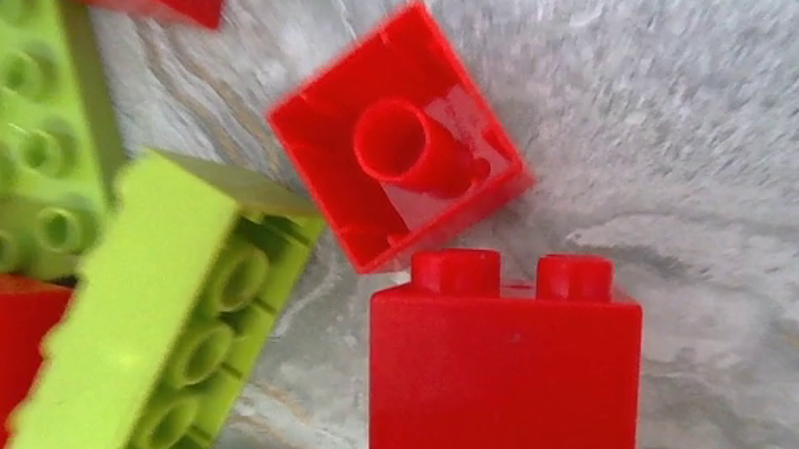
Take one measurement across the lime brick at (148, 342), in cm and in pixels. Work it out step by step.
Actual size ≈ 3.6 cm
Edges: (70, 305), (241, 386)
Size in pixels = √((241 - 70)² + (386 - 305)²) = 189 px
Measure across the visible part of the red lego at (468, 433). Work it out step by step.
Actual size ≈ 3.1 cm
Edges: (370, 428), (632, 442)
Size in pixels = √((632 - 370)² + (442 - 428)²) = 262 px
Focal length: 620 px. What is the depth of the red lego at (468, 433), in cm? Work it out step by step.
Distance = focal length × actual size / size in pixels = 620 × 3.1 / 262 = 7.3 cm
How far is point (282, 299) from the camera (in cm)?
12.4
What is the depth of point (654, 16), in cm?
11.0
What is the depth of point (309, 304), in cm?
12.7
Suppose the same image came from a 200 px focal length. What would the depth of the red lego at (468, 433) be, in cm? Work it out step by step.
Distance = focal length × actual size / size in pixels = 200 × 3.1 / 262 = 2.4 cm
